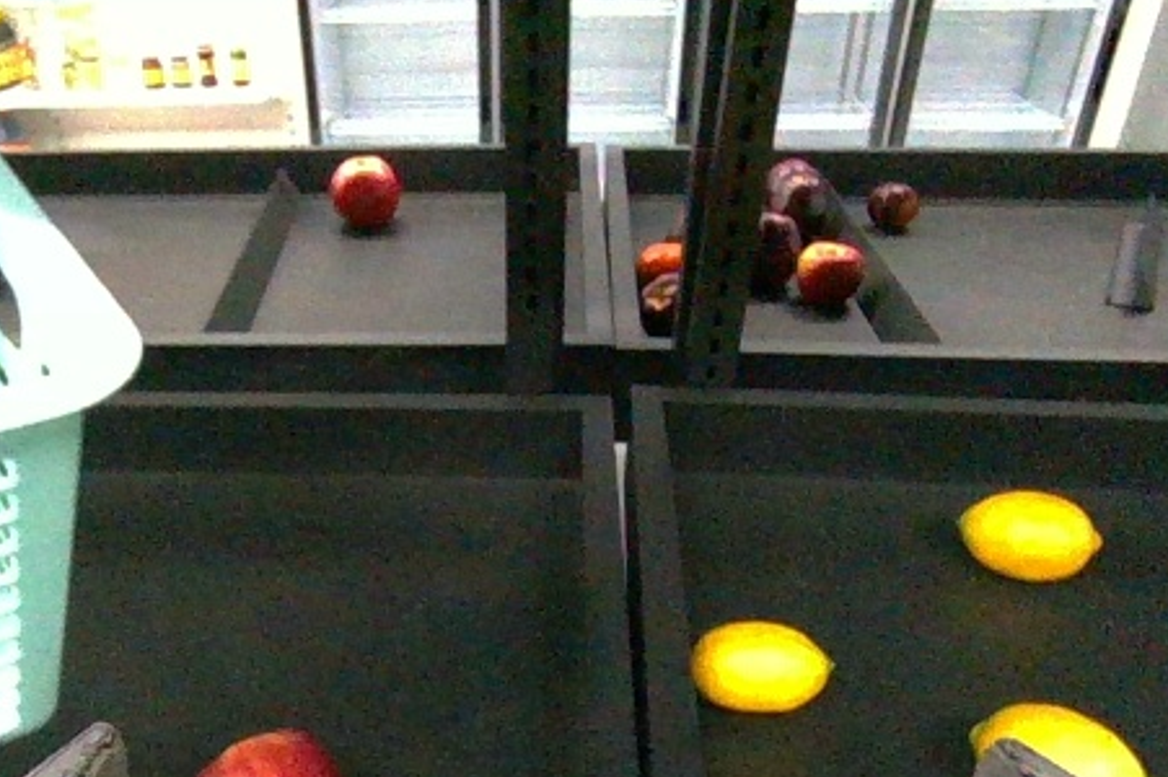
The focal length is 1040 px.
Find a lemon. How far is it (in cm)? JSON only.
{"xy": [1029, 537], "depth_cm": 75.1}
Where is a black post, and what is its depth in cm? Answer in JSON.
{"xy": [542, 182], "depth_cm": 84.5}
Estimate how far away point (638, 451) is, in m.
0.813
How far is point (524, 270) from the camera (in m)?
0.888
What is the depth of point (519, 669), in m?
0.710
